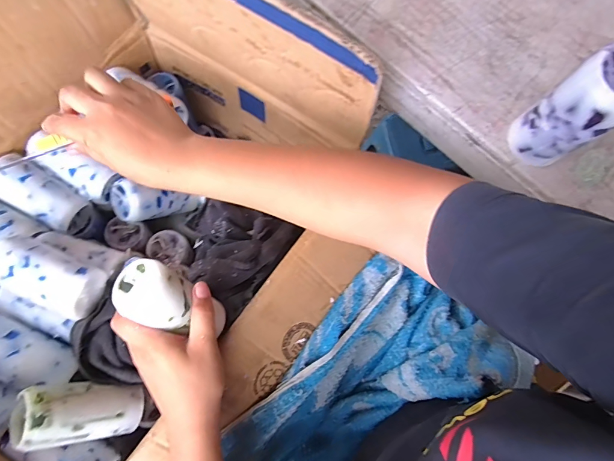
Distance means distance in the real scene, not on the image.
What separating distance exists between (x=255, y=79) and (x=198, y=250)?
198 millimetres

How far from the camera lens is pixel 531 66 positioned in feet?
1.182

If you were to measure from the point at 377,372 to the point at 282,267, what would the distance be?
0.195 meters

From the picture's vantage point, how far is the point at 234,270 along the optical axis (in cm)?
36.4

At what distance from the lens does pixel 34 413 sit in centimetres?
27.1

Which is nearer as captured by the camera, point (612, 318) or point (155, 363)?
point (612, 318)

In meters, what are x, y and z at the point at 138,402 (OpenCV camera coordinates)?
(-0.165, 0.169, 0.336)

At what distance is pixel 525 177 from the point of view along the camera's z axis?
34.4 cm

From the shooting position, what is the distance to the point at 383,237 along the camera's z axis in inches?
11.64

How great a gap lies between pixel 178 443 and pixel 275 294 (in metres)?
0.158

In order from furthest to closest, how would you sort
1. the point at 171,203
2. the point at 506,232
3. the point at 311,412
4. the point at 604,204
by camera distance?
the point at 171,203 > the point at 311,412 > the point at 604,204 > the point at 506,232

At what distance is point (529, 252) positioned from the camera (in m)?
0.220

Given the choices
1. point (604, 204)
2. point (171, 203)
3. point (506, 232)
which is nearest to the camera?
point (506, 232)

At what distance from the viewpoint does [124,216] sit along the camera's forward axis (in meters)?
0.427

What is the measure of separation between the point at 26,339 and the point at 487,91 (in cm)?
48.4

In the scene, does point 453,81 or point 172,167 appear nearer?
point 172,167

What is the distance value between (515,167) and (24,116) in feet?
1.616

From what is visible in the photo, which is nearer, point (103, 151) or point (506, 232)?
point (506, 232)

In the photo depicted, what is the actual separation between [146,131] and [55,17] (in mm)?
185

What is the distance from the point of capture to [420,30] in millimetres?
363

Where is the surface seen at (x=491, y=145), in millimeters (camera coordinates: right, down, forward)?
(164, -74, 347)

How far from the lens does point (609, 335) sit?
18.0cm

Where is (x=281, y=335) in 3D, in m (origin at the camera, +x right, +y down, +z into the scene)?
(-0.027, 0.112, 0.376)
